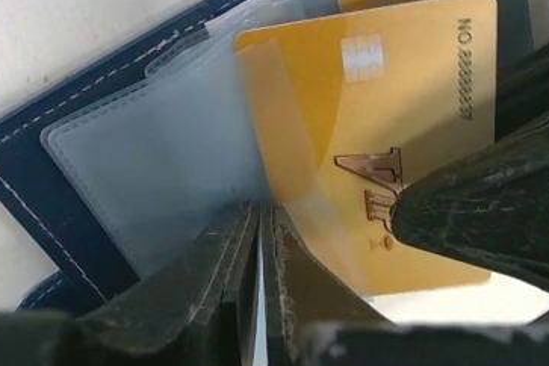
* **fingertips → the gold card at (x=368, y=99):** 40 mm.
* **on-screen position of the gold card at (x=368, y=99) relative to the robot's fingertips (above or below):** Above.
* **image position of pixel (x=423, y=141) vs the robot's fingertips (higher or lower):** Higher.
